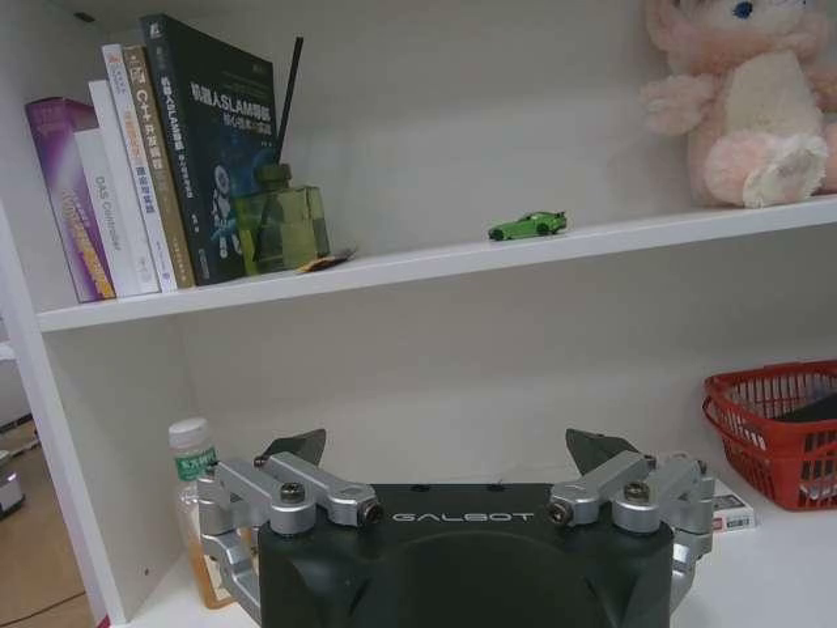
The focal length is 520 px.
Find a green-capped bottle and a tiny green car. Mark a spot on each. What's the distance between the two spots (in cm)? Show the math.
Green-capped bottle: at (195, 458), depth ≈ 54.2 cm
Tiny green car: at (527, 226), depth ≈ 52.6 cm
Difference in the image plane ≈ 42.4 cm
Depth difference = 54.2 − 52.6 = 1.6 cm
Distance = √(difference in the image plane² + depth difference²) = √(42.4² + 1.6²) = 42.4 cm
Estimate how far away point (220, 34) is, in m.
0.65
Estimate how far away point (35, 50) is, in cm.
53.5
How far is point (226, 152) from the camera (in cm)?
56.8
